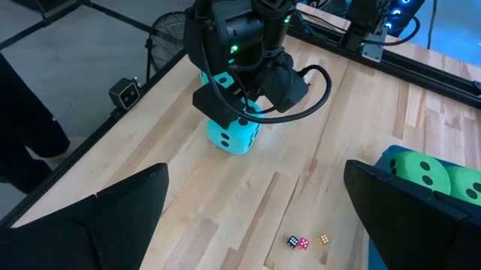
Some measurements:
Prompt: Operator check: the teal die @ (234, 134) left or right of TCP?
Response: left

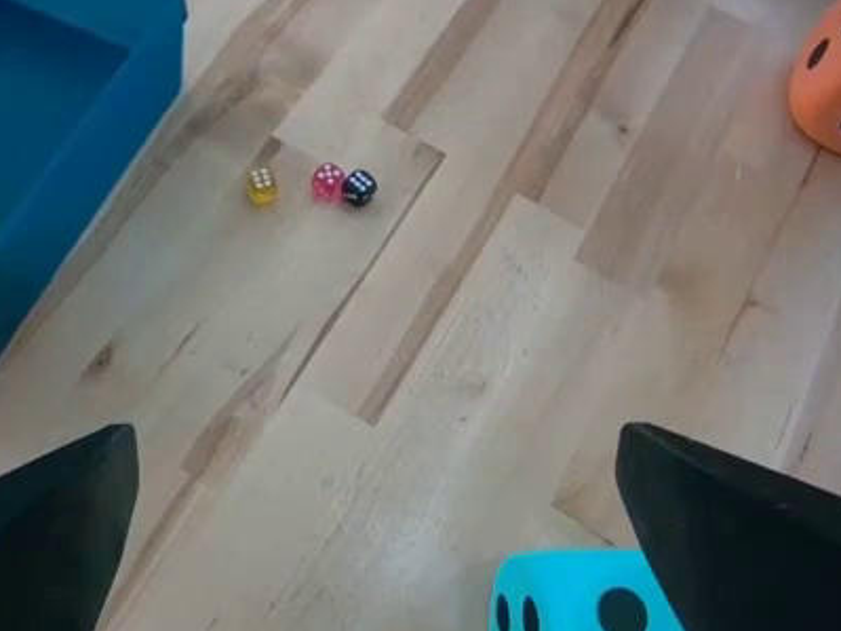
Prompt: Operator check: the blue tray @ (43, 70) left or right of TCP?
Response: left

